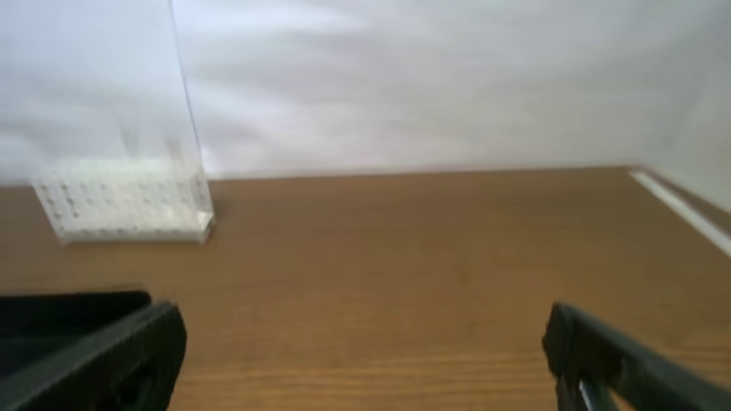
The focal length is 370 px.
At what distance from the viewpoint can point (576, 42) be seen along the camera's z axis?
0.550m

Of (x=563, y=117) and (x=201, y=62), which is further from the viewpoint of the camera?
(x=563, y=117)

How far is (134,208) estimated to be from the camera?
438 mm

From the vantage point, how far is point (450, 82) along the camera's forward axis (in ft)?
1.862

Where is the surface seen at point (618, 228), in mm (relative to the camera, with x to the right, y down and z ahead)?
(333, 26, 488)

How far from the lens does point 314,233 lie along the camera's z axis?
1.559ft

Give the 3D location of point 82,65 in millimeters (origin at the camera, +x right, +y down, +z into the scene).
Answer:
(-398, -203, 520)

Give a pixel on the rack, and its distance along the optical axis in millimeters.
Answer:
(123, 202), 433 millimeters

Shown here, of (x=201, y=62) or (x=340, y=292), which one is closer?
(x=340, y=292)

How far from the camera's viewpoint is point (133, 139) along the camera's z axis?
0.575 meters

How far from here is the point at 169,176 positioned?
42.1 cm

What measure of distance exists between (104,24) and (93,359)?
0.594 m

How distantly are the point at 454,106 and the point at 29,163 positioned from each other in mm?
675

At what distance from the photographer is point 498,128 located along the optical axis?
2.000ft

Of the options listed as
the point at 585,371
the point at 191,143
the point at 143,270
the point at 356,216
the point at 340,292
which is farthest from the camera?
the point at 191,143

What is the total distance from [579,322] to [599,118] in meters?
0.652

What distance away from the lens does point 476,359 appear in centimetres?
31.0

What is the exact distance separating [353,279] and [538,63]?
1.429 feet
